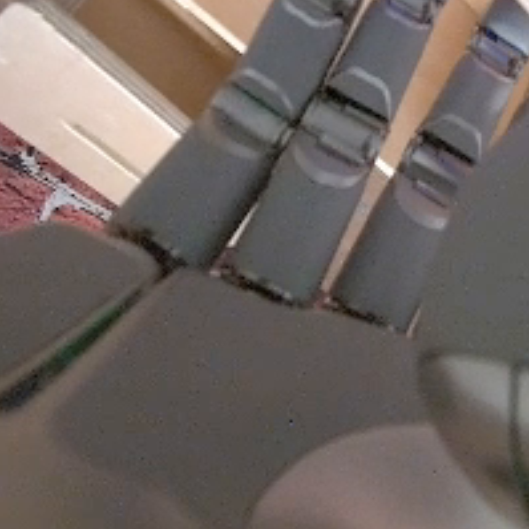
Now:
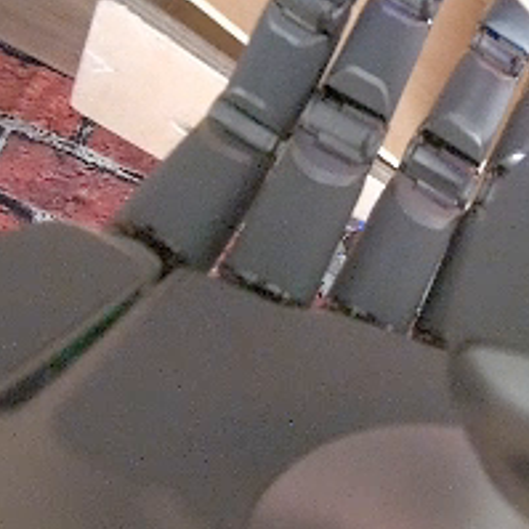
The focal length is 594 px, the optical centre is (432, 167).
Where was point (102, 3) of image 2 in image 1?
[14, 4]
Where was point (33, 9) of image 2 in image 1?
out of view
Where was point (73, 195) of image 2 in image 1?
out of view
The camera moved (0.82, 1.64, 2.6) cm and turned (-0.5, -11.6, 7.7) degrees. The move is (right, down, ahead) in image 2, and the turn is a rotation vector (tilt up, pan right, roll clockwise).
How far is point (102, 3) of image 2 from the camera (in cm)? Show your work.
Match in image 1: (14, 4)
Lens distortion: small, but non-square pixels can throw off triangulation
Depth by eye ≈ 21.1 cm
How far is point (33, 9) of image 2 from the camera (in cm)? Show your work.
Match in image 1: out of view, so can't triangulate
Depth by eye ≈ 50.9 cm
